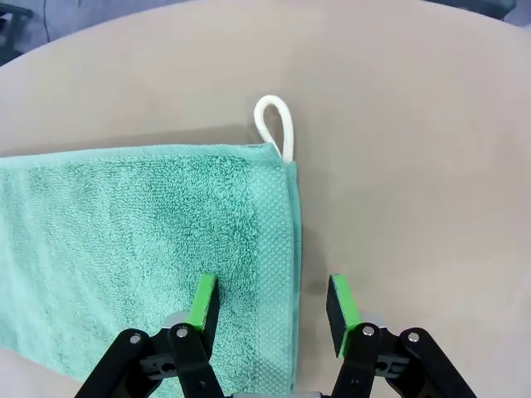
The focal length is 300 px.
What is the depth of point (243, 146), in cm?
14.1
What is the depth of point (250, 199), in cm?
14.5
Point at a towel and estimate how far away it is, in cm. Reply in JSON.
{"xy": [111, 232], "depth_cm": 16.0}
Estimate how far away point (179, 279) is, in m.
0.156
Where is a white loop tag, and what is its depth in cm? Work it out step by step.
Location: (268, 99)
Opposite edges: (265, 96), (287, 162)
Apparent size = sqrt((287 - 265)**2 + (162 - 96)**2) = 70 px
Actual size ~ 3.5 cm
Distance from the camera = focal length * actual size / apparent size = 300 * 3.5 / 70 = 15.0 cm
